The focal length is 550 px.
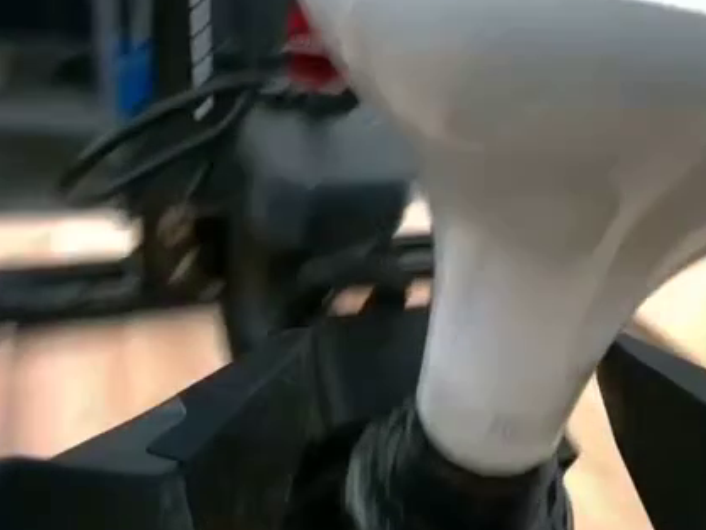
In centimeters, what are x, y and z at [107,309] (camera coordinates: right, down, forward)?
(-19.6, 3.5, 46.1)

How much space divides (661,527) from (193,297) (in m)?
0.46

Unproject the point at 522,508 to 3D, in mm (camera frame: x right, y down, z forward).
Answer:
(37, 53, 117)

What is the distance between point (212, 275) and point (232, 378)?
0.20 meters

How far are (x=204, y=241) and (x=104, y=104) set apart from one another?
233.3 centimetres

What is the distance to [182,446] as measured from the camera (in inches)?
2.47

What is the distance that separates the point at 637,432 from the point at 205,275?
0.742 feet

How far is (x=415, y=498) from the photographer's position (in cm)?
12.1

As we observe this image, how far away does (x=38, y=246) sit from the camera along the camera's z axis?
1.757ft

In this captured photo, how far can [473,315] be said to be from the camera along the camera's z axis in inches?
3.63

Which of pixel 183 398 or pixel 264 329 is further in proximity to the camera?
pixel 264 329

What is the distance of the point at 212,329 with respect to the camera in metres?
0.47

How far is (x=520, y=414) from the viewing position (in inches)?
3.93

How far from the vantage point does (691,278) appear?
67.2 centimetres

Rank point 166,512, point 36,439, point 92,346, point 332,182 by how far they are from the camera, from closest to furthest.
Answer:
point 166,512 → point 332,182 → point 36,439 → point 92,346

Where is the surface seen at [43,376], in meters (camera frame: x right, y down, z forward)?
(-0.215, 0.078, 0.406)

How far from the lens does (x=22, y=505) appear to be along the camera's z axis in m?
0.04

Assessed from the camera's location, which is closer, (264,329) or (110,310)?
(264,329)

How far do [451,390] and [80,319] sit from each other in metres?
0.42

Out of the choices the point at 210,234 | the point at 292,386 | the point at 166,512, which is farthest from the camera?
the point at 210,234

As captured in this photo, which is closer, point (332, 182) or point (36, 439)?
point (332, 182)

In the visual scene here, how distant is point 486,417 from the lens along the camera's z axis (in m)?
0.10

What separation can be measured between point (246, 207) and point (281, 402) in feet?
0.44
